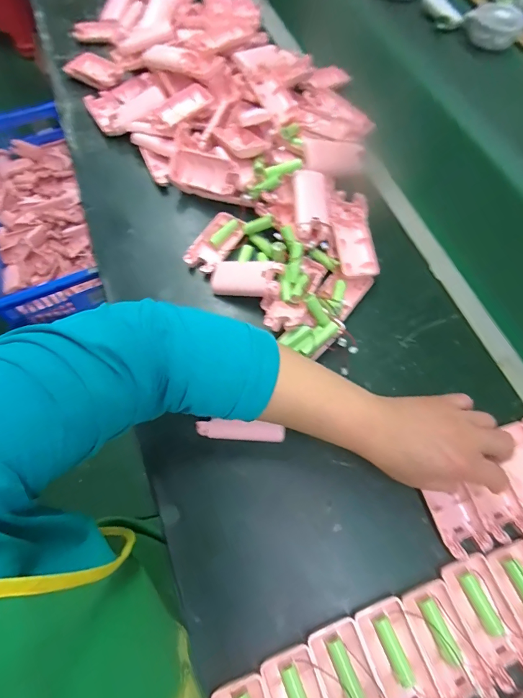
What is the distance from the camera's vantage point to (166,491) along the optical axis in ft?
1.276

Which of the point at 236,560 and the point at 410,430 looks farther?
the point at 236,560

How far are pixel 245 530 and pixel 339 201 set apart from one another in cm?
40.9

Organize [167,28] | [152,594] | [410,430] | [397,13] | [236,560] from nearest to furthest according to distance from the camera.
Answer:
[152,594] < [410,430] < [236,560] < [167,28] < [397,13]

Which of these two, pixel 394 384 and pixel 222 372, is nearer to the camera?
pixel 222 372

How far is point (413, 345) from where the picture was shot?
0.460 m

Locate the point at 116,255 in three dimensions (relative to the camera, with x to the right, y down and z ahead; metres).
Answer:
(-0.195, -0.125, 0.512)

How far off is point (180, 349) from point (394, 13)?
87.8 centimetres

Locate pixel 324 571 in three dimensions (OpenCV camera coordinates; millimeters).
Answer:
(60, 212, 362)

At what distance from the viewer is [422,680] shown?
320 mm

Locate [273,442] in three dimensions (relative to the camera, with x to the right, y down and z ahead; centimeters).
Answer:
(1.4, 10.1, 41.2)

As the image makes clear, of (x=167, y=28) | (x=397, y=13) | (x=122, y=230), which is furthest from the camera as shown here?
(x=397, y=13)

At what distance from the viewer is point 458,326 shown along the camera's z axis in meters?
0.471

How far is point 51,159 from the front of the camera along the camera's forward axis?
122.3 centimetres

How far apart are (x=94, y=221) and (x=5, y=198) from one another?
899mm

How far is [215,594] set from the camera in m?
0.353

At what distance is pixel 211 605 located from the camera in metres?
0.350

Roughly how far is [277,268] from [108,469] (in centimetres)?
36.1

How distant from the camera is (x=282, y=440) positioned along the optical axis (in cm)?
41.3

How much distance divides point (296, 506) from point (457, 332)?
0.285 m

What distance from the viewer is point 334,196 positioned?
497mm

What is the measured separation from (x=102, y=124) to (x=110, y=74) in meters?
0.107

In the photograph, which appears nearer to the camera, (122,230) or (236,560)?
(236,560)
